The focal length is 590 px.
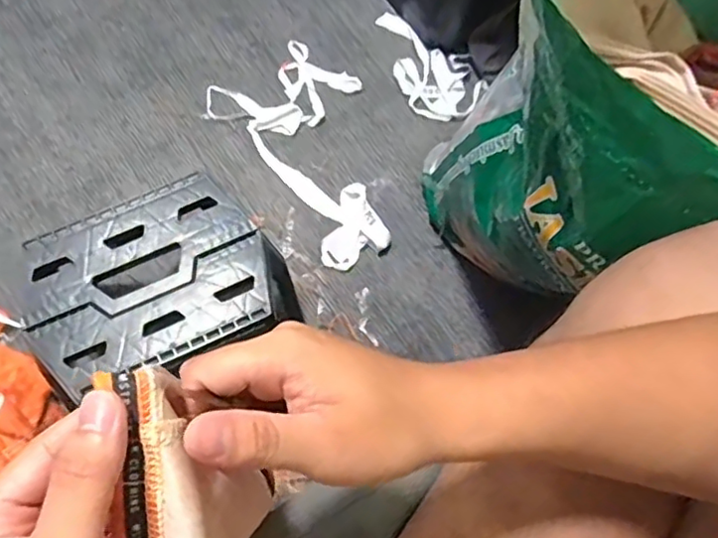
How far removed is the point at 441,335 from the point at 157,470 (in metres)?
0.71

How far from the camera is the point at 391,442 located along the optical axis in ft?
0.79

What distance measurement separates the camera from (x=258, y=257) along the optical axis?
668 millimetres

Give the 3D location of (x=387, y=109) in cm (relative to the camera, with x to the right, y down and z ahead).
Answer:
(4.2, -25.5, 101.7)

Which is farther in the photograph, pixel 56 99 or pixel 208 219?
pixel 56 99

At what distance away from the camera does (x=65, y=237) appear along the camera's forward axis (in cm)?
64.6

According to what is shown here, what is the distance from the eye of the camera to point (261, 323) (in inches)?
25.44

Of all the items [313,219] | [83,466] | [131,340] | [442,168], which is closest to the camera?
[83,466]

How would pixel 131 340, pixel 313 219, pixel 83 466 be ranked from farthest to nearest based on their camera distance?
pixel 313 219, pixel 131 340, pixel 83 466

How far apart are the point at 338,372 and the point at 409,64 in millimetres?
896

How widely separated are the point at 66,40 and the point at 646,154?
37.56 inches

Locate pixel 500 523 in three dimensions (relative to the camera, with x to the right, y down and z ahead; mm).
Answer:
(86, 157, 360)

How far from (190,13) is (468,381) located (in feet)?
3.23

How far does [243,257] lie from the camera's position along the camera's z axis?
66.5 cm

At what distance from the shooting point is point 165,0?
3.463 ft

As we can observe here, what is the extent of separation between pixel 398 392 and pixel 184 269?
45.3 cm

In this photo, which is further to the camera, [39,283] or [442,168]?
[442,168]

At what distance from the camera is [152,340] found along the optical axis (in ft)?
2.02

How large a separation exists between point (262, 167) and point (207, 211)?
0.30 m

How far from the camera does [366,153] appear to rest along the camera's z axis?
989mm

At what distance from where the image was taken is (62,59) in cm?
99.1

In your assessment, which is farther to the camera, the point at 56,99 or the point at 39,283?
the point at 56,99

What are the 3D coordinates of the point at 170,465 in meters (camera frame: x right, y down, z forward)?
(-0.071, 0.073, 0.208)
